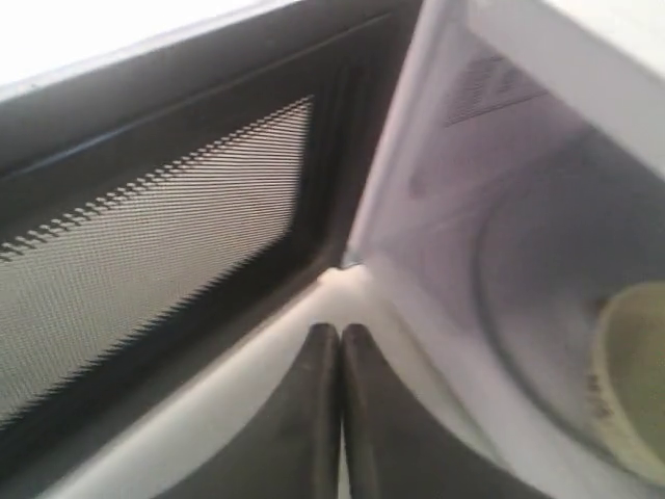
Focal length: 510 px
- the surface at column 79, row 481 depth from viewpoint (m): 0.294
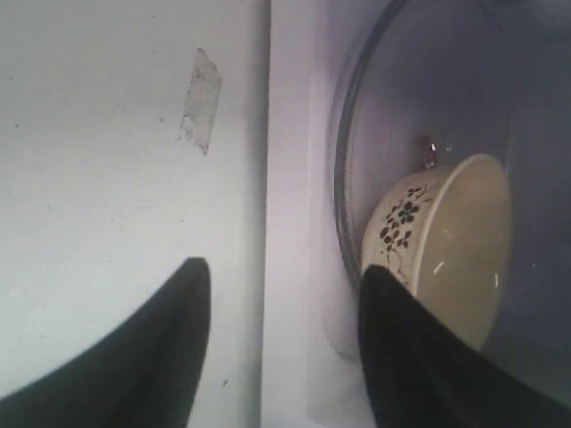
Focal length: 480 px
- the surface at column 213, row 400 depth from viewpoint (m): 0.263
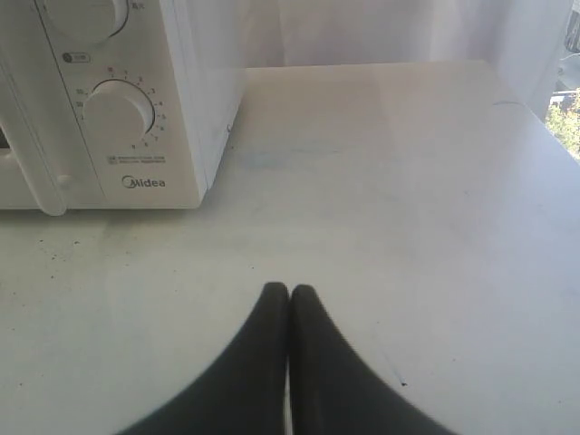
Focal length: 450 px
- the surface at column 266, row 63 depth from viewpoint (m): 0.767
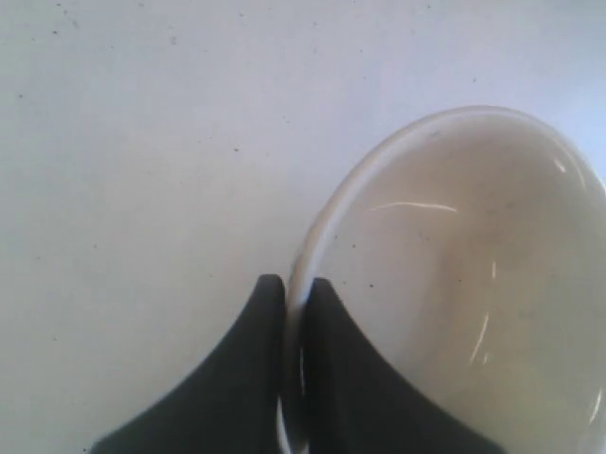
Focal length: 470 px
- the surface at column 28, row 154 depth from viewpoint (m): 0.154
